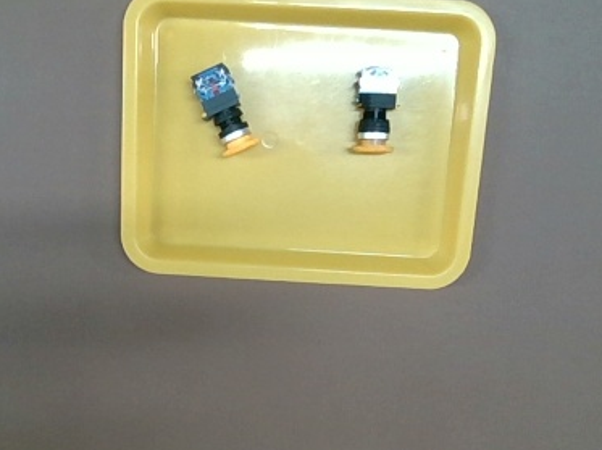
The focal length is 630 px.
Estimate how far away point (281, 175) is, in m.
0.606
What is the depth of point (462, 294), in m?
0.621
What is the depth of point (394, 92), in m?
0.562
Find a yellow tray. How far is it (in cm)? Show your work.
Location: (301, 210)
Endpoints: (124, 127), (481, 146)
Span in pixels = sqrt((481 - 124)**2 + (146 - 127)**2) = 358 px
Real span ~ 33.1 cm
Depth = focal length * real span / span in pixels = 630 * 33.1 / 358 = 58.2 cm
